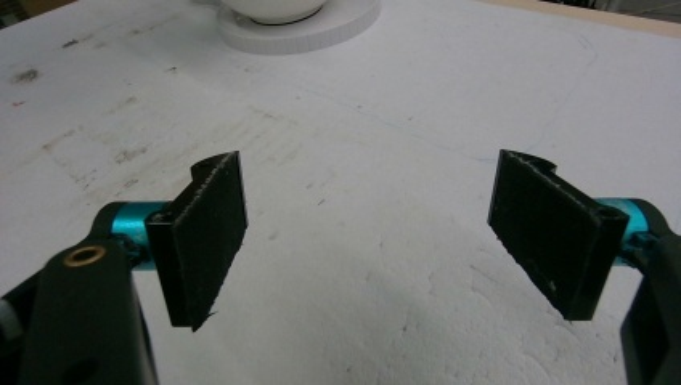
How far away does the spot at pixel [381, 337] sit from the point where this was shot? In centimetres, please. about 14.3 centimetres
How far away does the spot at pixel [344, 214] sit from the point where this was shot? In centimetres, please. about 18.6 centimetres
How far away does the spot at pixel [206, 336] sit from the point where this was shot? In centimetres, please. about 15.1 centimetres
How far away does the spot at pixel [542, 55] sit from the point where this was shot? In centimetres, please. about 26.4 centimetres
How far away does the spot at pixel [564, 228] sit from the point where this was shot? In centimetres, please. about 7.7 centimetres
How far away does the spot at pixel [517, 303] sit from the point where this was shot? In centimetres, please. about 14.5 centimetres
